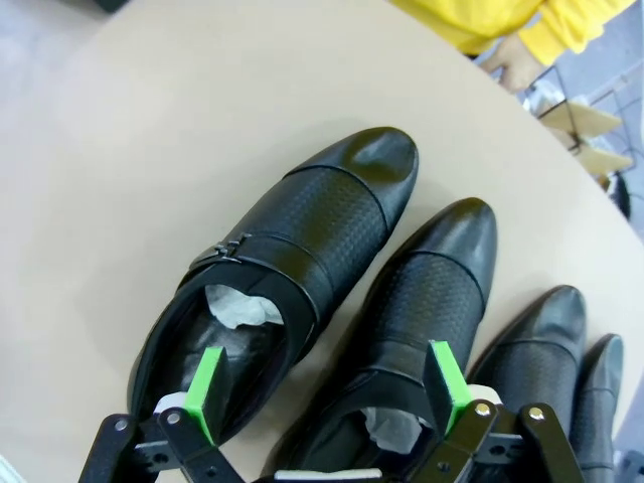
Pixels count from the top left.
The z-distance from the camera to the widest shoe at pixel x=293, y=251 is 189 millimetres.
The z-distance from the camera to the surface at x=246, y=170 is 271 millimetres.
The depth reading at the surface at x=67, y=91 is 258 millimetres.
